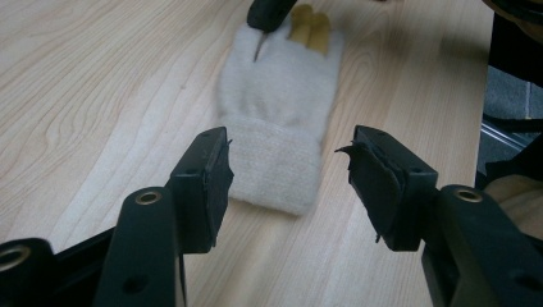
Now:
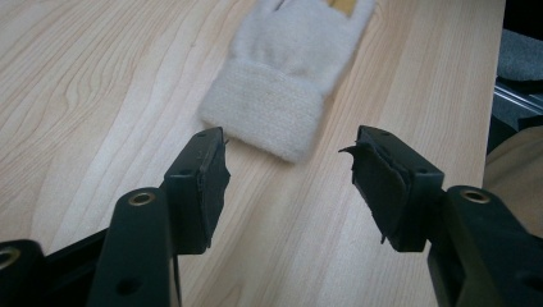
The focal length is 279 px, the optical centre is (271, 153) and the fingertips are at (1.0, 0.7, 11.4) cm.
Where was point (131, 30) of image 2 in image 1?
[121, 68]
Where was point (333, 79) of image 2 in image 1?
[324, 122]
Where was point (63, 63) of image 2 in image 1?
[47, 100]
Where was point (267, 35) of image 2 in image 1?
[254, 88]
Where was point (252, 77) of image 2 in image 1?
[248, 134]
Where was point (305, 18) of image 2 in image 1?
[288, 66]
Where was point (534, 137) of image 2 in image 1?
[515, 182]
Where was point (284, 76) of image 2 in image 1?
[280, 128]
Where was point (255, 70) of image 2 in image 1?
[250, 127]
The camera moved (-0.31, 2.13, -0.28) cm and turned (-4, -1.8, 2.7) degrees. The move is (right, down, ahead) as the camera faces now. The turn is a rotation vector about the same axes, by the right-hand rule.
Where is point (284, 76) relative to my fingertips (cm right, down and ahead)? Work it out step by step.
In image 1: (280, 128)
Lens distortion: small
Without the rotation = (280, 128) rotated by (4, 1.8, -2.7) degrees = (287, 108)
Parallax in y = 108 - 76 = 32 px
Pixels from centre = 108 - 153 = -45 px
Depth = (focal length · move down - pixels from centre · move ahead) / parallax = (279 · 2.13 - (-45) · (-0.28)) / 32 = (594.27 - 12.6) / 32 = 581.67 / 32 = 18.2 cm
Right of the camera = (x - centre x) · depth / focal length = (284 - 271) · 18.2 / 279 = 0.8 cm
Down from the camera = (y - centre y) · depth / focal length = (76 - 153) · 18.2 / 279 = -5.0 cm
Offset = (right, down, depth) - fingertips = (0.8, -5.0, 18.2) - (1.0, 0.7, 11.4) = (-0.2, -5.7, 6.8) cm
Between the fingers? no
